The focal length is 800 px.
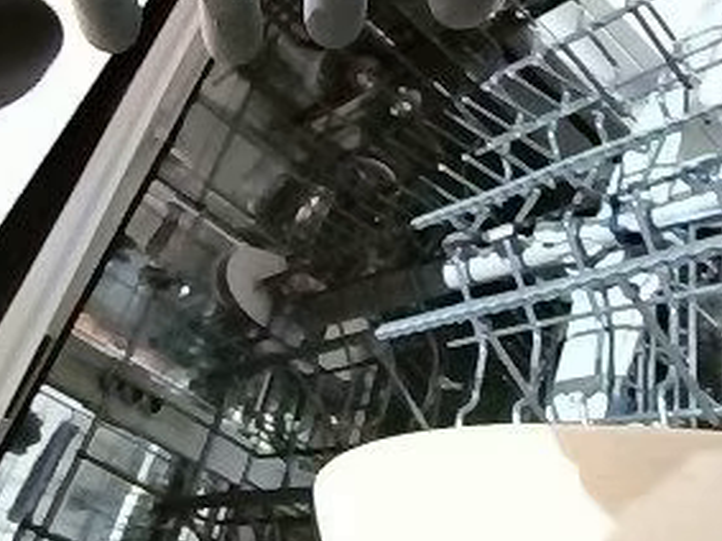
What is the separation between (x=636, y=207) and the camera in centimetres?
41.3

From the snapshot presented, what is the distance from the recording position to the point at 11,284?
27.0 cm

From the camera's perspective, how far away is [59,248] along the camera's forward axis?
0.953ft

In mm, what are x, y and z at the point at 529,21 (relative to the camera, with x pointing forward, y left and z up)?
(648, -127, 193)

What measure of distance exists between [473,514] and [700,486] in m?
0.038

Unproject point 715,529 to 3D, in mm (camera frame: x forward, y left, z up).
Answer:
(129, -51, -38)

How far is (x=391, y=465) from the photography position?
157 millimetres

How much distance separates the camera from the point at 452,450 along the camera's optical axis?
14.7 centimetres

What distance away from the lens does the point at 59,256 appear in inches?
11.41

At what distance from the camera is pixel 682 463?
0.419 feet

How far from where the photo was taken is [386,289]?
52.3 centimetres

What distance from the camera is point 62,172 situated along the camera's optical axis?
298mm

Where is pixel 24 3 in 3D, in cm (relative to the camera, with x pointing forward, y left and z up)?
(5.7, 2.5, 2.0)
